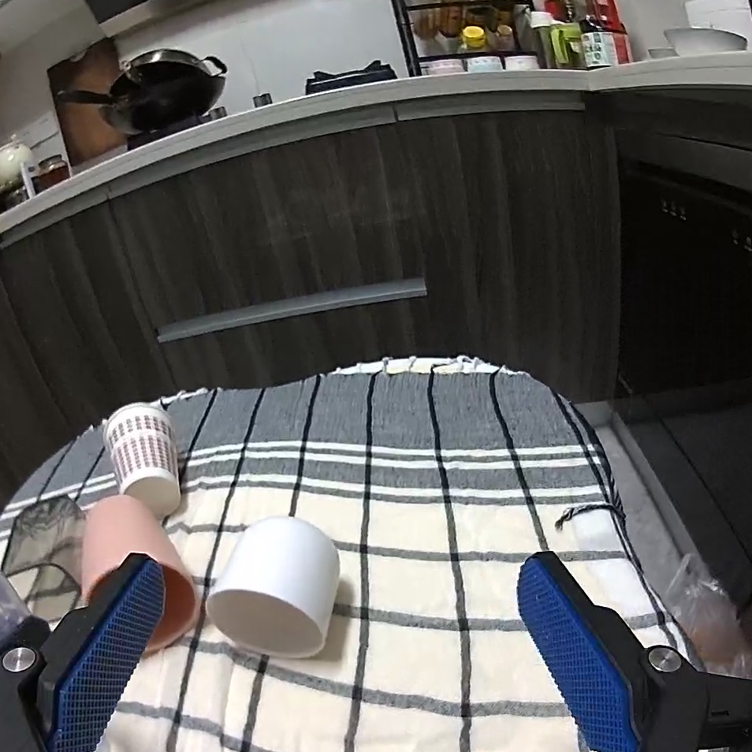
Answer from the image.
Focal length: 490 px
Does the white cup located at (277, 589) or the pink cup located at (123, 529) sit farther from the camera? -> the pink cup
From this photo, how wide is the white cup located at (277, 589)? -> 63 mm
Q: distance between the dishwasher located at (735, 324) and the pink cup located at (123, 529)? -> 718 mm
